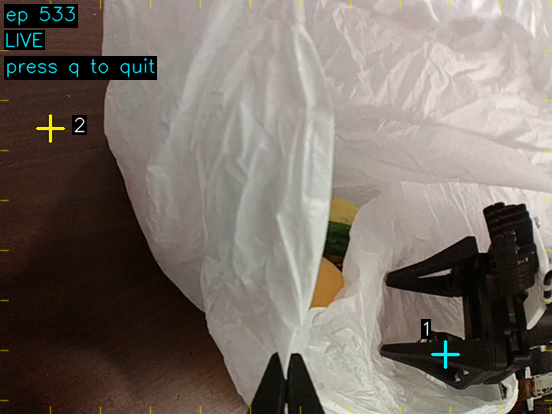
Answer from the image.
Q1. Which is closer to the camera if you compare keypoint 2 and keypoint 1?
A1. keypoint 1

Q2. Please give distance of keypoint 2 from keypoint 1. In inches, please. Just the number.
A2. 13.5

